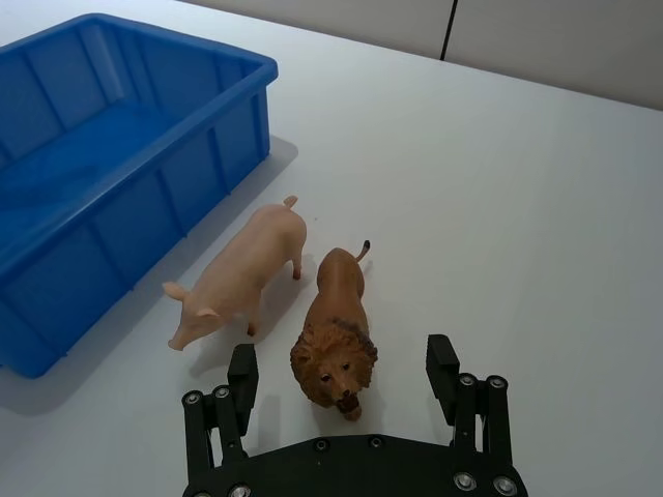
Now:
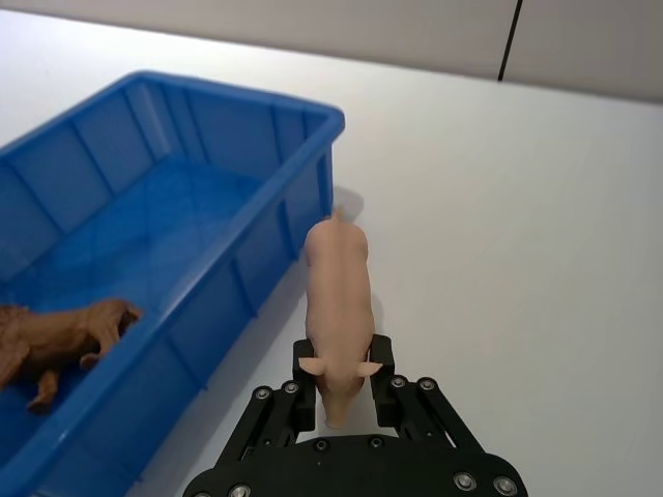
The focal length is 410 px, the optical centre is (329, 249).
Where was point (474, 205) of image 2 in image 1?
[396, 161]
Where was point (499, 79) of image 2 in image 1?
[441, 58]
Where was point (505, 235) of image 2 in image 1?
[417, 186]
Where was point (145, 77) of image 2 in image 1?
[98, 18]
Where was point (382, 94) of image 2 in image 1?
[332, 63]
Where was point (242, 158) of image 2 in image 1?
[190, 105]
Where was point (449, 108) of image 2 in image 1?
[390, 79]
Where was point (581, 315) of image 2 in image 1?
[468, 251]
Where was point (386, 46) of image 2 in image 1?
[341, 19]
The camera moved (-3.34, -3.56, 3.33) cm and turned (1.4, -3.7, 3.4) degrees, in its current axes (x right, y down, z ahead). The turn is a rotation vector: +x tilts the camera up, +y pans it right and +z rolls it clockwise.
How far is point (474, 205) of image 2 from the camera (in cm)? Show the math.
Same point in image 1: (396, 161)
Lens distortion: small
With the camera's turn undone = (396, 161) rotated by (-1.4, 3.7, -3.4) degrees = (418, 166)
Shift in x = 418 − 474 = -56 px
Pixels from centre = 418 − 329 = 89 px
Depth = (focal length × move right − pixels from centre × move ahead) / shift = (410 × (-3.34) − 89 × 3.33) / (-56) = (-1369.4 − 296.37) / (-56) = -1665.77 / (-56) = 29.7 cm
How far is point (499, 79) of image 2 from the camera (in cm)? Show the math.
Same point in image 1: (441, 58)
Lens distortion: small
With the camera's turn undone = (441, 58) rotated by (-1.4, 3.7, -3.4) degrees = (457, 59)
Shift in x = 457 − 499 = -42 px
Pixels from centre = 457 − 329 = 128 px
Depth = (focal length × move right − pixels from centre × move ahead) / shift = (410 × (-3.34) − 128 × 3.33) / (-42) = (-1369.4 − 426.24) / (-42) = -1795.64 / (-42) = 42.8 cm
